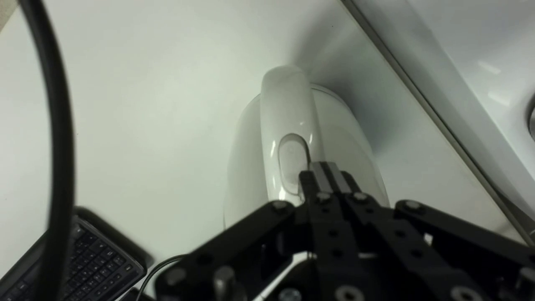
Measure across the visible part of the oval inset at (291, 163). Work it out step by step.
Real size ≈ 1.6 cm
Opposite edges: (279, 165), (308, 162)
Size in pixels = sqrt((308 - 279)^2 + (165 - 162)^2) = 29 px
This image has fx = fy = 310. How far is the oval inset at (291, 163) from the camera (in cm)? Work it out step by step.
Depth = focal length * real size / size in pixels = 310 * 1.6 / 29 = 17.1 cm
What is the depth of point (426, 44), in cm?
25.0
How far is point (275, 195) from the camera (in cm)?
17.1
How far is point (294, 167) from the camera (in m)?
0.166
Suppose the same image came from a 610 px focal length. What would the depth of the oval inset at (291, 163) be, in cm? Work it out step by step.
Depth = focal length * real size / size in pixels = 610 * 1.6 / 29 = 33.7 cm
